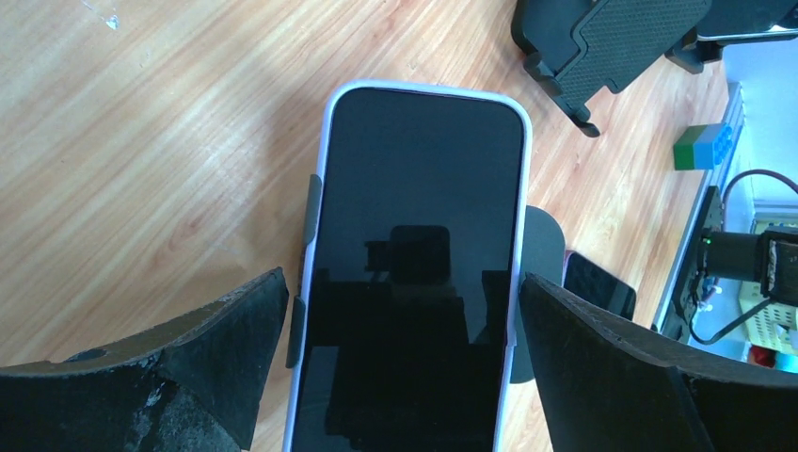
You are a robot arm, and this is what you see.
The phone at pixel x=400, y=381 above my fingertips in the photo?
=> no
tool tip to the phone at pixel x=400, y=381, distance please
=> approx 36 millimetres
